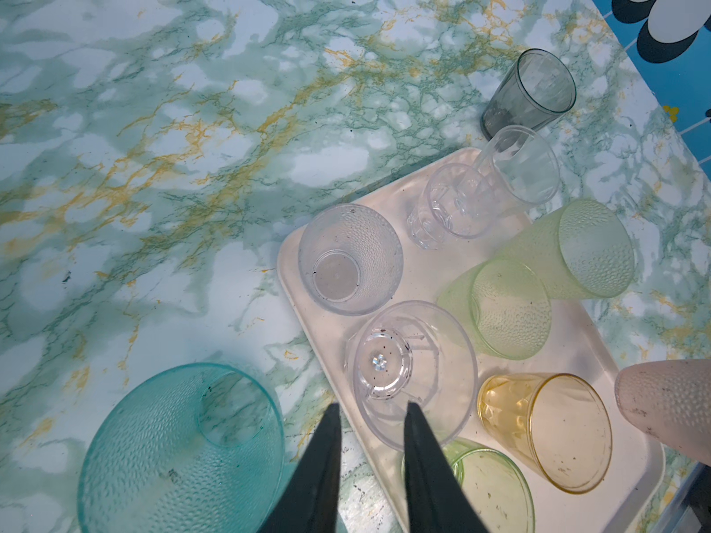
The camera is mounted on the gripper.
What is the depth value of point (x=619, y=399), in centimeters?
It's roughly 25.6 cm from the lens.
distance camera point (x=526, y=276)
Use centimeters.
23.1 cm from the camera.
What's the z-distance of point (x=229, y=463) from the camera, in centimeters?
It's about 22.3 cm away.
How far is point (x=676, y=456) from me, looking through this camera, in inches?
Around 12.8 in.
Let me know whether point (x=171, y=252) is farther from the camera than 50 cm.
No.
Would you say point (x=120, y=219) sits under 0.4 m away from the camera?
Yes.
